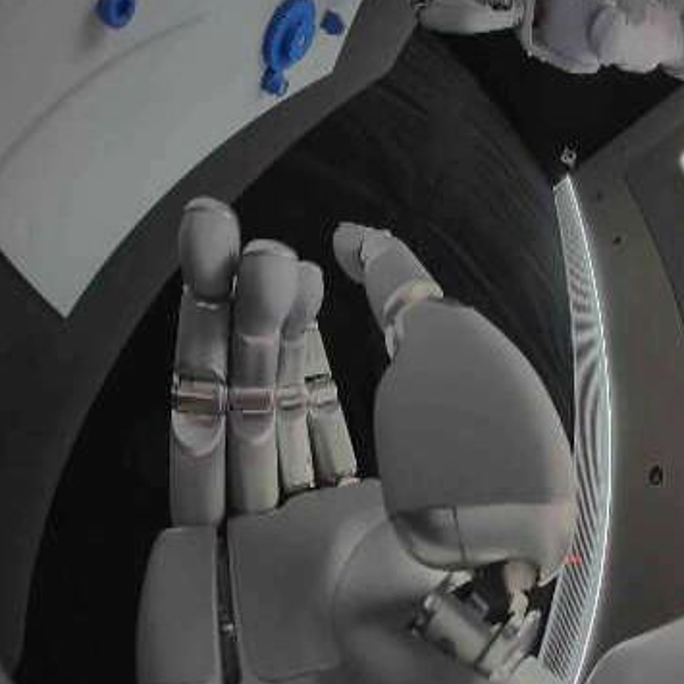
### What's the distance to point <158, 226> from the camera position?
18.8 cm

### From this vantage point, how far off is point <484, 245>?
109.3 cm

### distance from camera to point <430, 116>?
119.1 cm

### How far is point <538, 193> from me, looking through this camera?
153.5 cm

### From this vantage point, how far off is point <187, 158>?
16.7 cm

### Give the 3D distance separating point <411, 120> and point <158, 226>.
135.0 cm

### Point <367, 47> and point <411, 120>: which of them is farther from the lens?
Point <411, 120>

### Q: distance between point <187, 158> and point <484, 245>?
125.8 cm

